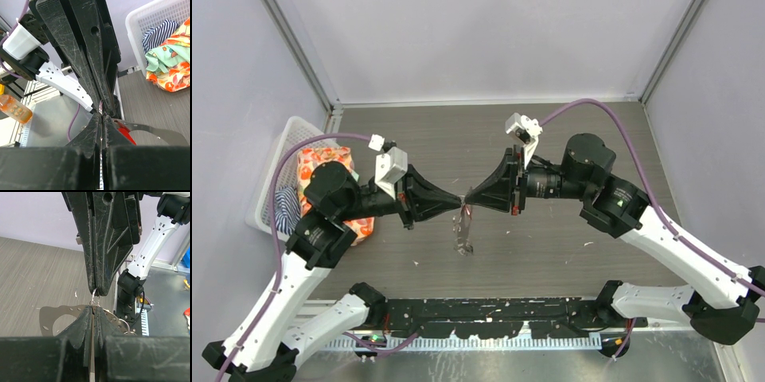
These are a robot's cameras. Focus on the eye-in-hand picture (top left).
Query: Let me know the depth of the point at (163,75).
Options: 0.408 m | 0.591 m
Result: 0.591 m
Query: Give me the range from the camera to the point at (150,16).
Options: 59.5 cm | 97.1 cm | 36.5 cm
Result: 59.5 cm
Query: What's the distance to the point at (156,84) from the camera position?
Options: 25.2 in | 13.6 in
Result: 25.2 in
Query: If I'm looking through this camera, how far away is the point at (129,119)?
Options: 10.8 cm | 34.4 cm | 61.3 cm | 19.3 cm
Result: 61.3 cm
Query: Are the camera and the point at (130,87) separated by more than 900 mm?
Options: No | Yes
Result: No
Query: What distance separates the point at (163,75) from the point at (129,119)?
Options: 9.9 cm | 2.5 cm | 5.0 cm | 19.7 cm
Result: 19.7 cm
